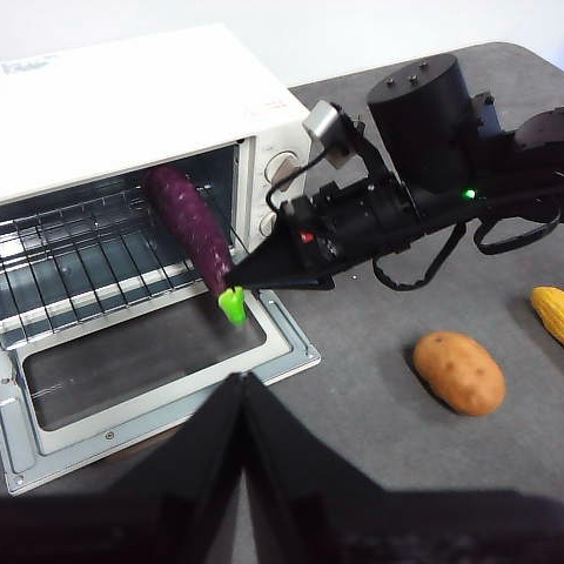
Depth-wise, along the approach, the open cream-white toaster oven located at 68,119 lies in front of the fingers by 39.2 centimeters.
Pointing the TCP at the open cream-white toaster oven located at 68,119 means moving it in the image up.
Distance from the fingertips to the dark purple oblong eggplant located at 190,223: 39.8 centimeters.
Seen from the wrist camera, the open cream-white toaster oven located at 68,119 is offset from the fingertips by 15.5 centimeters left.
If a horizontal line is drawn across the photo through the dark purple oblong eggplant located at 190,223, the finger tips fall below it.
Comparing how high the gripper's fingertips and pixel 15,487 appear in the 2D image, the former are higher.
